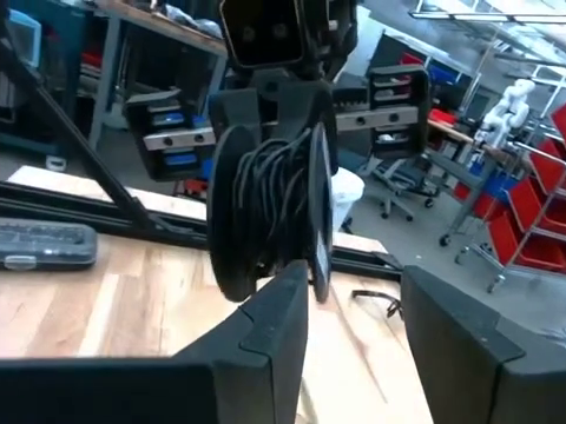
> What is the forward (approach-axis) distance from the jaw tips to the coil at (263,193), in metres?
0.03 metres
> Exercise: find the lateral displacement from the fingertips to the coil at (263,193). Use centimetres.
left by 3 centimetres
